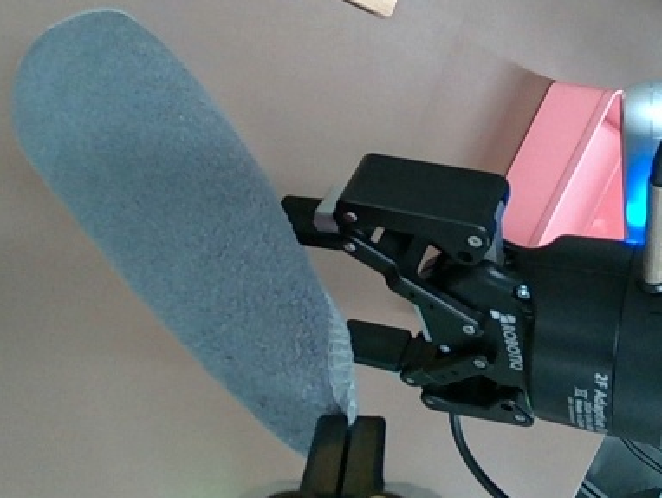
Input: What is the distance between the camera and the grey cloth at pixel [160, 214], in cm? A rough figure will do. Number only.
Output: 18
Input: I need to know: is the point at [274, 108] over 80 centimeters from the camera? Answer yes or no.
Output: no
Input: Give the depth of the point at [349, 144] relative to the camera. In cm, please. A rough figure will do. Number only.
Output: 71
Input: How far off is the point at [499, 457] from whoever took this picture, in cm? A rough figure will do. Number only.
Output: 113
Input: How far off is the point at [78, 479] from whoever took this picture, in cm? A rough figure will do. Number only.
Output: 71
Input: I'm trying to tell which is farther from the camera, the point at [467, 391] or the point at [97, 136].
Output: point at [467, 391]
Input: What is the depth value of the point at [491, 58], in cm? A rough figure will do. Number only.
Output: 77
